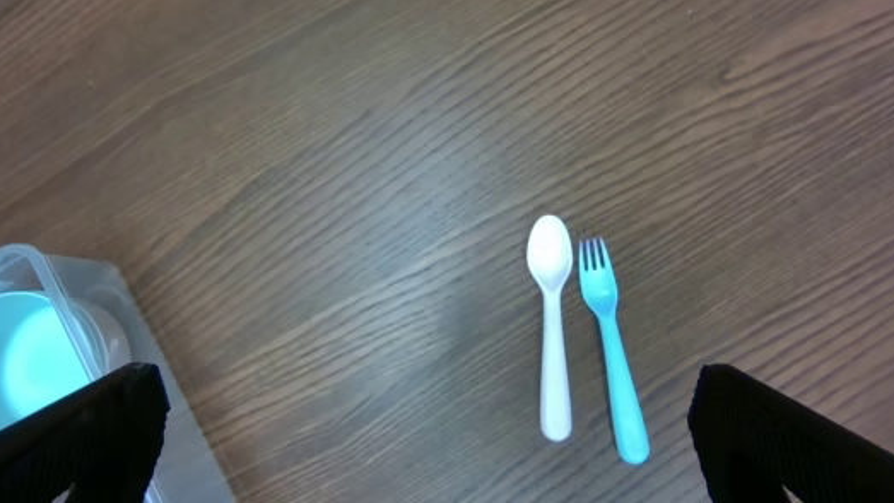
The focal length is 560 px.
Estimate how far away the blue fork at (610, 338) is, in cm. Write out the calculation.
Physical span ≈ 15.7 cm
Opposite edges: (588, 239), (639, 463)
Apparent span = √((639 - 588)² + (463 - 239)²) = 230 px
Depth = focal length × physical span / apparent span = 560 × 15.7 / 230 = 38.2 cm
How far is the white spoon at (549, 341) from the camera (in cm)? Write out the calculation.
Physical span ≈ 15.8 cm
Opposite edges: (549, 216), (549, 438)
Apparent span = 438 - 216 = 222 px
Depth = focal length × physical span / apparent span = 560 × 15.8 / 222 = 39.9 cm
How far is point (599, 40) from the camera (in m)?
0.43
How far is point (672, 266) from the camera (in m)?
0.41
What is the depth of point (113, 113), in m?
0.47
